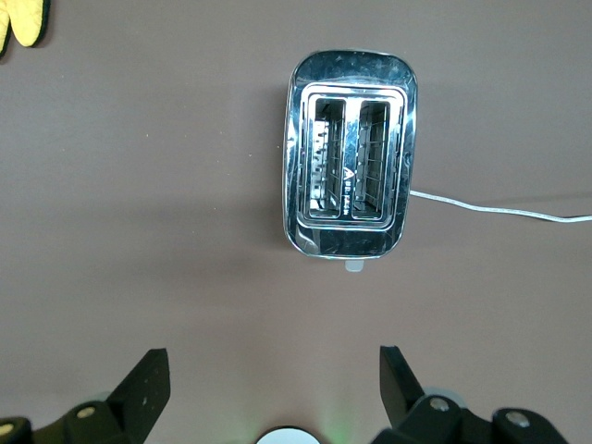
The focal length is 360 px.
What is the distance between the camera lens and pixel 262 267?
25.18 inches

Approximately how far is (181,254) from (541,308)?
2.193ft

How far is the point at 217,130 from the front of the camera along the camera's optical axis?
592 mm

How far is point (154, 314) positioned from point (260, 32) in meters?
0.518

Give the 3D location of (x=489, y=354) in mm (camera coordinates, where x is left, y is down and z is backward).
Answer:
(-366, 251, -679)

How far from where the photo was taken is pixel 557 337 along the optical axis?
67.3 cm

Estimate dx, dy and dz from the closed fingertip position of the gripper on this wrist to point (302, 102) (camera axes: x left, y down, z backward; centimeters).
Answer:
(-1.5, -20.0, -25.0)

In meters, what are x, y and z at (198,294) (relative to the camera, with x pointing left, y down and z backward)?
(0.181, 0.129, -0.648)

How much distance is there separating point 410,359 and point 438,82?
499 millimetres

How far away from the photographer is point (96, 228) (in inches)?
24.42

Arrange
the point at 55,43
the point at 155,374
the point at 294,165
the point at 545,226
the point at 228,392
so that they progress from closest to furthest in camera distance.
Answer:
the point at 155,374 → the point at 294,165 → the point at 55,43 → the point at 545,226 → the point at 228,392

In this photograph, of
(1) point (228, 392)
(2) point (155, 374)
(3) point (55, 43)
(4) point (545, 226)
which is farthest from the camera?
(1) point (228, 392)

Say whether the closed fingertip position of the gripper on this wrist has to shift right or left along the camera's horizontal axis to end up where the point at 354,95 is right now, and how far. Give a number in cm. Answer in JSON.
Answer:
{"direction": "right", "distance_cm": 7.6}

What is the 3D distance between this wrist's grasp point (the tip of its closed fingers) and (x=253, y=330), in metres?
0.523

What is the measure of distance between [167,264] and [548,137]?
2.270 feet

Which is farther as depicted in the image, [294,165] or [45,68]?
[45,68]

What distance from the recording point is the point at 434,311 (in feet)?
2.166

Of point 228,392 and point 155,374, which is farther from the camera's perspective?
point 228,392

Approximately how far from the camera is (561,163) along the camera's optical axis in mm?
611

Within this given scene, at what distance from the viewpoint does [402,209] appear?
1.448 ft

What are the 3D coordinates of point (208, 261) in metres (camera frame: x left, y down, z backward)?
(0.159, 0.067, -0.636)

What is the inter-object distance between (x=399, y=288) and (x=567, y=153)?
0.368 meters

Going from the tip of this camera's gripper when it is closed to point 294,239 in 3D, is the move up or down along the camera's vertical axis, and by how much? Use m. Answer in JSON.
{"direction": "up", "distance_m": 0.040}

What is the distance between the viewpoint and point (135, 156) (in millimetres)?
597

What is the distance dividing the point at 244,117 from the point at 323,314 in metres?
0.375

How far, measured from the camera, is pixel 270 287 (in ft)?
2.123

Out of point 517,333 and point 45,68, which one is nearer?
point 45,68
